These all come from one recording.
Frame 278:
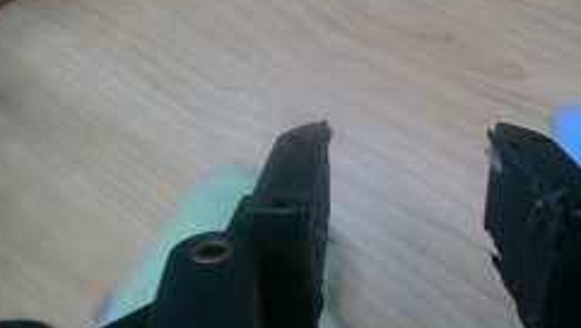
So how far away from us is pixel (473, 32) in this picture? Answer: 26.8 centimeters
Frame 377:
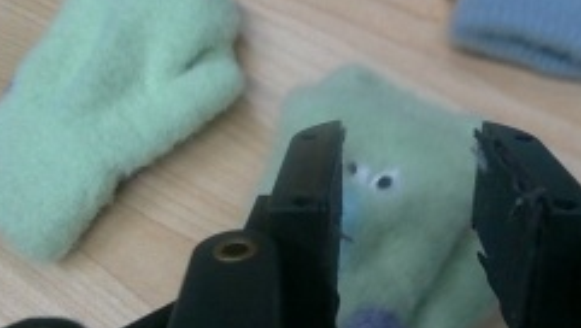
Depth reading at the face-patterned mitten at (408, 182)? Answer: 13.3 centimeters
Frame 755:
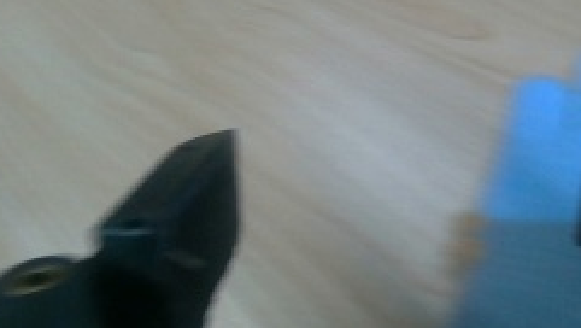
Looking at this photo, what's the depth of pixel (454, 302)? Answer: 15.0 centimeters
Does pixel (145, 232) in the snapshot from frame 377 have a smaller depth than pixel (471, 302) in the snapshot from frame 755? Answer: no
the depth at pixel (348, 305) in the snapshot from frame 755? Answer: 15.8 centimeters
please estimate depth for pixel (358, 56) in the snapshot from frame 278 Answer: 26.7 centimeters
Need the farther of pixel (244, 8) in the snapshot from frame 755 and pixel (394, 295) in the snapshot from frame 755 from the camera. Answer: pixel (244, 8) in the snapshot from frame 755
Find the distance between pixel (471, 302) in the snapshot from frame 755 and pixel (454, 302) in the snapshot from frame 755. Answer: 1.6 centimeters
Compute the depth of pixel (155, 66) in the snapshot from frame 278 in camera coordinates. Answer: 27.8 centimeters
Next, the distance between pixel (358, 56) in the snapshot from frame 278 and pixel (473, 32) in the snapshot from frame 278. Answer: 6.4 centimeters
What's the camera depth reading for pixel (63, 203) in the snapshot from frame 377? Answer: 16.9 centimeters
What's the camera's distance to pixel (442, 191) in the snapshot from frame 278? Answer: 22.0 centimeters
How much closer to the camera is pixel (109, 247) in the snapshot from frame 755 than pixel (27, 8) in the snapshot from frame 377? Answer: 16.5 centimeters
